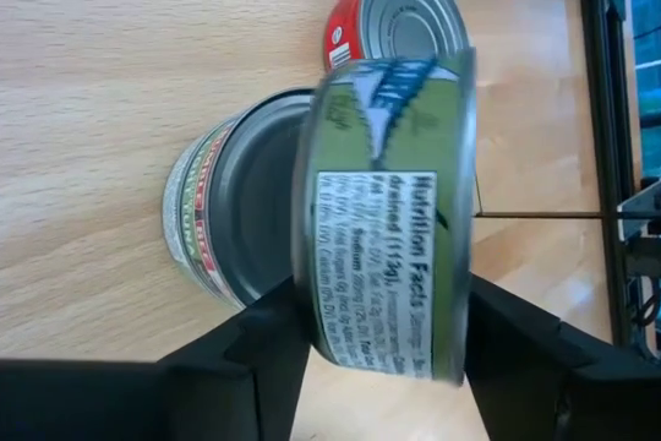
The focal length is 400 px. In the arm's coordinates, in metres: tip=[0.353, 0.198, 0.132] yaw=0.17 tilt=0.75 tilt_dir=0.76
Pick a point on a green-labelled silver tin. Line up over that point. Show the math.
Green-labelled silver tin: at (391, 219)
Going straight down, the gripper lands at: (242, 272)
Offset right in the image: about -0.022 m, ignoring height (the point only appears right of the landing spot because of the viewpoint)
Offset up in the image: about 0.019 m
Image right, in the arm's axes = (cos(yaw), sin(yaw)) = (cos(0.17), sin(0.17)) = (0.986, 0.169)
Image up, in the arm's axes = (-sin(yaw), cos(yaw)) = (-0.169, 0.986)
Move = offset right * image right + offset up * image up = -0.022 * (0.986, 0.169) + 0.019 * (-0.169, 0.986) = (-0.025, 0.015) m
New position = tip + move = (0.353, 0.198) + (-0.025, 0.015) = (0.328, 0.213) m
Distance to move = sqrt((-0.025)^2 + 0.015^2) = 0.029 m
Already lined up (within 0.02 m)? 0.029 >= 0.02, so no
